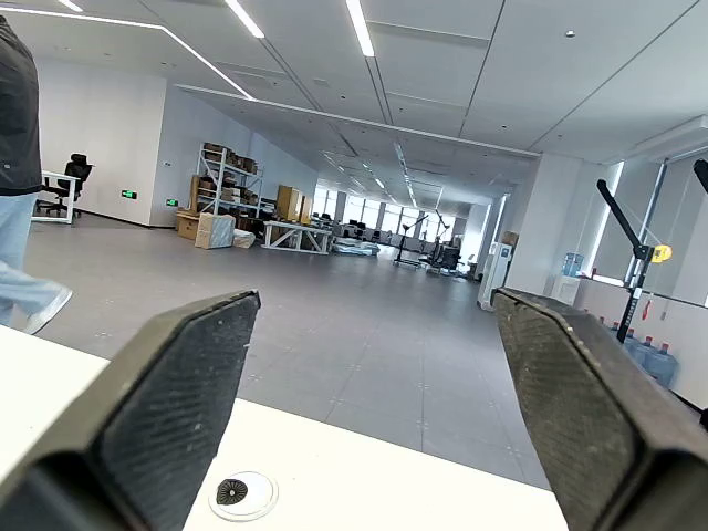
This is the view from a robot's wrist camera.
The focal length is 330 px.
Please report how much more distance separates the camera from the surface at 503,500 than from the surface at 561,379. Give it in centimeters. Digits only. 30.1
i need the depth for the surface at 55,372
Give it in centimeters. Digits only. 41.1
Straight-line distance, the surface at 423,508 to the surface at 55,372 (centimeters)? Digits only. 45.9
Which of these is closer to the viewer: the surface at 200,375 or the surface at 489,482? surface at 200,375
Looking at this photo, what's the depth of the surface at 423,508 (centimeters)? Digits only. 33.4
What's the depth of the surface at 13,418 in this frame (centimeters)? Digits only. 32.4
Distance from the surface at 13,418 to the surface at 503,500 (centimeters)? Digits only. 51.0
